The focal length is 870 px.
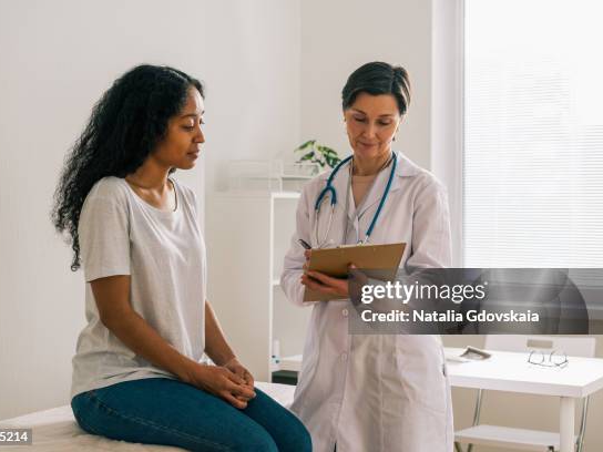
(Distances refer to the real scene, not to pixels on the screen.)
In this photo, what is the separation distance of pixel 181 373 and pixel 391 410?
48 centimetres

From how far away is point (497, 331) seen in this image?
11.4 ft

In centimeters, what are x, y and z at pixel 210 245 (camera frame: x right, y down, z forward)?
(-37, 8, 349)

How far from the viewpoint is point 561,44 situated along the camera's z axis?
145 inches

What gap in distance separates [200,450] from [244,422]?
0.35 feet

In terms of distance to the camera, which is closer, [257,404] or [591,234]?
[257,404]

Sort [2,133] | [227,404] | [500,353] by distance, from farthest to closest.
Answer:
[500,353] → [2,133] → [227,404]

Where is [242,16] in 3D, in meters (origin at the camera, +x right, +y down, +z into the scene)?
(-0.25, -0.89, 3.68)

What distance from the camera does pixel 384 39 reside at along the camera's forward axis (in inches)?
155

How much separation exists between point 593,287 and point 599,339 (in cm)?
22

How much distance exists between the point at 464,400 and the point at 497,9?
1718 mm

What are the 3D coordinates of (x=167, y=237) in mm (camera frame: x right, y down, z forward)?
(-306, 27, 1994)

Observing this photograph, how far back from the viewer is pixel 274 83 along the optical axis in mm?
3956

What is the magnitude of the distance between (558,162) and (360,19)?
1.10 metres

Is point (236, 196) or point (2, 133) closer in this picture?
point (2, 133)

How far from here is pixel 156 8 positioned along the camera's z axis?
3.00m

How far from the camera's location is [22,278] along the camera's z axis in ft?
7.92

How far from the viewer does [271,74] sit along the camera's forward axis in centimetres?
393

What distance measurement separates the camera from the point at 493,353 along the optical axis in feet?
10.9

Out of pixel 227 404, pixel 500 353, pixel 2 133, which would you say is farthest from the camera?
pixel 500 353

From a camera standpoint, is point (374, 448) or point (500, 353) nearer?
point (374, 448)

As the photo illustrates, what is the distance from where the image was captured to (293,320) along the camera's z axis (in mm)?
3953

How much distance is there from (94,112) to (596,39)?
92.0 inches
